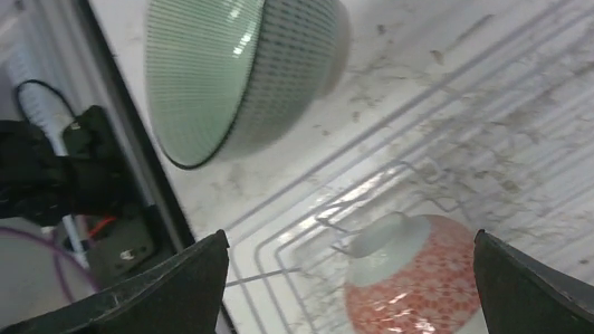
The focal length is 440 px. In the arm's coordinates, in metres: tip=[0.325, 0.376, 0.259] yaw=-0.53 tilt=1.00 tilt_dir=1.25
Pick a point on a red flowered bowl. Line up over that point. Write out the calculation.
Red flowered bowl: at (419, 278)
Where the gripper would land: (417, 239)
Gap right in the picture ≈ 0.003 m
Gap up in the picture ≈ -0.023 m
Picture right, in the arm's axes = (cos(yaw), sin(yaw)) = (cos(-0.53), sin(-0.53)) = (0.863, -0.506)
Picture up, in the arm's axes = (-sin(yaw), cos(yaw)) = (0.506, 0.863)
Move = gap right × picture right + gap up × picture up = 0.003 × (0.863, -0.506) + (-0.023) × (0.506, 0.863) = (-0.009, -0.021) m
Target = tip + move = (0.325, 0.376) + (-0.009, -0.021) = (0.316, 0.355) m
Distance to move = √((-0.009)² + (-0.021)²) = 0.023 m
Lined up to begin with (within 0.02 m)? 0.023 ≥ 0.02, so no
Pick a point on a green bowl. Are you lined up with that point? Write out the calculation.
Green bowl: at (229, 28)
Where the gripper would land: (417, 239)
Gap right in the picture ≈ -0.060 m
Gap up in the picture ≈ 0.095 m
Picture right, in the arm's axes = (cos(yaw), sin(yaw)) = (cos(-0.53), sin(-0.53)) = (0.863, -0.506)
Picture up, in the arm's axes = (-sin(yaw), cos(yaw)) = (0.506, 0.863)
Move = gap right × picture right + gap up × picture up = -0.060 × (0.863, -0.506) + 0.095 × (0.506, 0.863) = (-0.004, 0.112) m
Target = tip + move = (0.325, 0.376) + (-0.004, 0.112) = (0.321, 0.488) m
Distance to move = √((-0.004)² + 0.112²) = 0.112 m
Lined up (within 0.02 m)? 0.112 ≥ 0.02, so no
